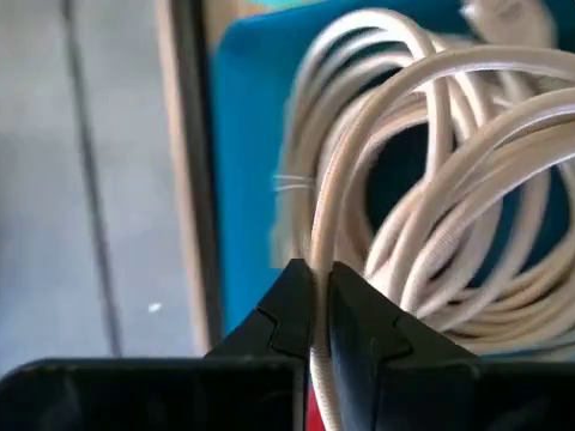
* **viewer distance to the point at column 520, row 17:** 133 mm.
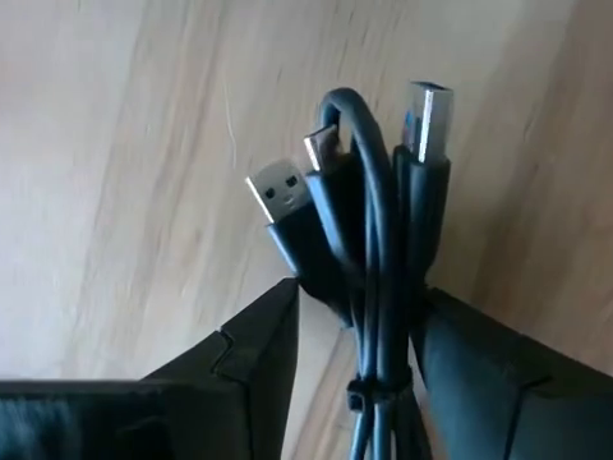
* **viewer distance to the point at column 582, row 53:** 84 mm.
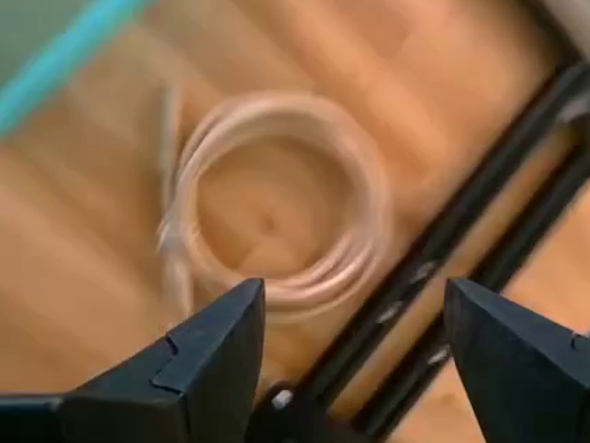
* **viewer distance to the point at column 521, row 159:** 306 mm.
